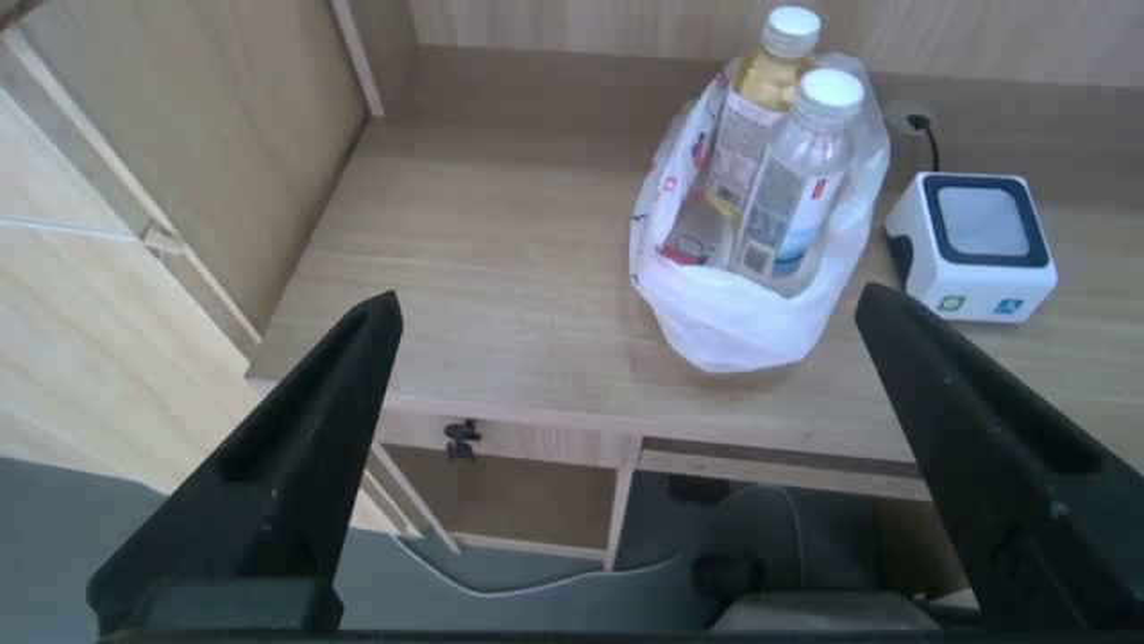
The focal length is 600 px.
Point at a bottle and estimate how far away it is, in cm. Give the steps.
Pixel: (808, 154)
Edges: (762, 162), (837, 189)
Span in the image = √((837 - 762)² + (189 - 162)²) = 80 px
Real span ≈ 5.4 cm
Depth = focal length · real span / span in the image = 600 · 5.4 / 80 = 40.5 cm
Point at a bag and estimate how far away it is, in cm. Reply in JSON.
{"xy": [737, 328], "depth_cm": 42.5}
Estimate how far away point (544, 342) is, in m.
0.489
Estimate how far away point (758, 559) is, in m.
1.077
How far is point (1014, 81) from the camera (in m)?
0.687
